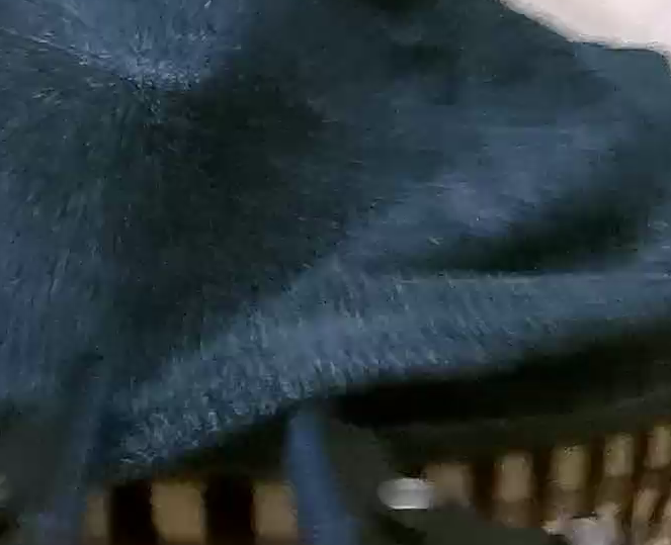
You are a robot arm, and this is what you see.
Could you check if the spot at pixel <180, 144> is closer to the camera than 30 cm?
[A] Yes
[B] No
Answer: A
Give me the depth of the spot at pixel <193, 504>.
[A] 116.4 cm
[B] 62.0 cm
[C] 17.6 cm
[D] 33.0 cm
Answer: C
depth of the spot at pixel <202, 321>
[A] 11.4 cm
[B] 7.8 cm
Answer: A
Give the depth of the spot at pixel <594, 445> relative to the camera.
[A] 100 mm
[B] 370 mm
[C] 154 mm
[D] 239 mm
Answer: D
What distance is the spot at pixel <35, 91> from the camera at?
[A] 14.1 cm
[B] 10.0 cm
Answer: B
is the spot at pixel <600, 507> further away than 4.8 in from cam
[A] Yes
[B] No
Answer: A
